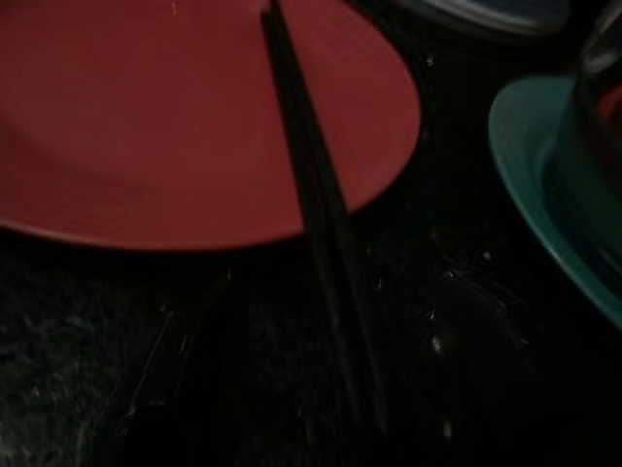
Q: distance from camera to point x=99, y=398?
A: Around 3.2 inches
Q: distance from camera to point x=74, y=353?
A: Around 3.5 inches
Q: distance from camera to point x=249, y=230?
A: Around 4.1 inches
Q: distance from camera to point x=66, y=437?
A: Around 3.2 inches
